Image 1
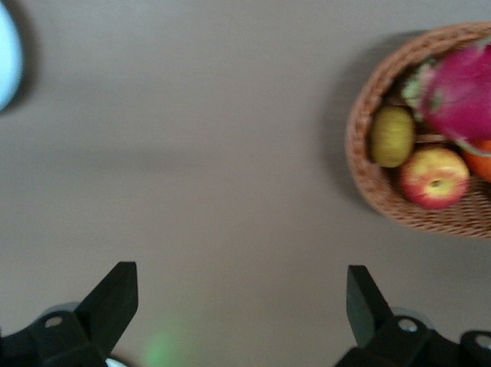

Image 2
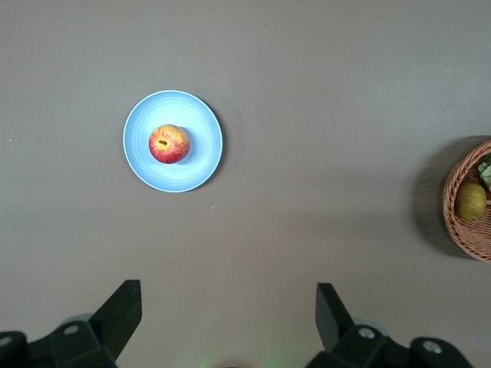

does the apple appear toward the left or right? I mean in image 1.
right

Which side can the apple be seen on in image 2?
left

